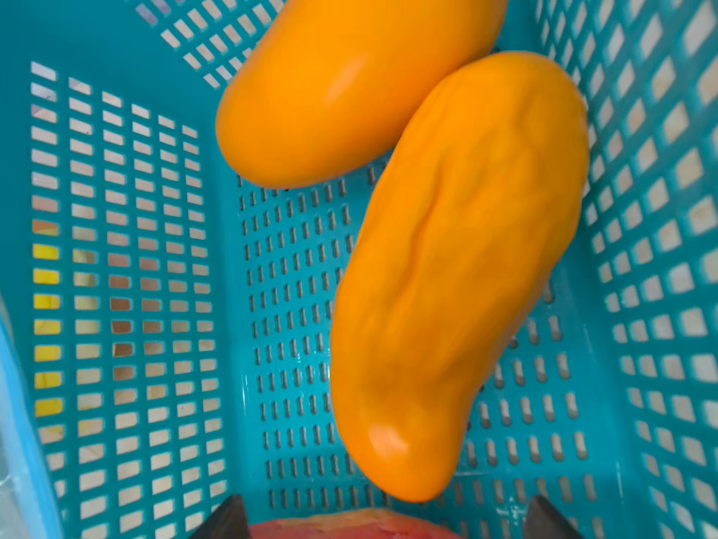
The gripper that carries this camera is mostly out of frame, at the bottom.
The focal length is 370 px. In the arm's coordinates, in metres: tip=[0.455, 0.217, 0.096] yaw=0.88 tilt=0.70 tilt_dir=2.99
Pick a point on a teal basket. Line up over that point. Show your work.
Teal basket: pixel (692, 269)
Going straight down, the gripper lands at: (437, 479)
Offset right in the picture ~ 0.076 m
Offset up in the picture ~ 0.062 m
Picture right, in the arm's axes = (cos(yaw), sin(yaw)) = (cos(0.88), sin(0.88)) = (0.637, 0.771)
Picture up, in the arm's axes = (-sin(yaw), cos(yaw)) = (-0.771, 0.637)
Move = offset right * picture right + offset up * picture up = 0.076 * (0.637, 0.771) + 0.062 * (-0.771, 0.637) = (0.001, 0.098) m
Target = tip + move = (0.455, 0.217) + (0.001, 0.098) = (0.456, 0.315) m
Length of the move = sqrt(0.001**2 + 0.098**2) = 0.098 m
Lined up already (within 0.02 m)? 0.098 >= 0.02, so no
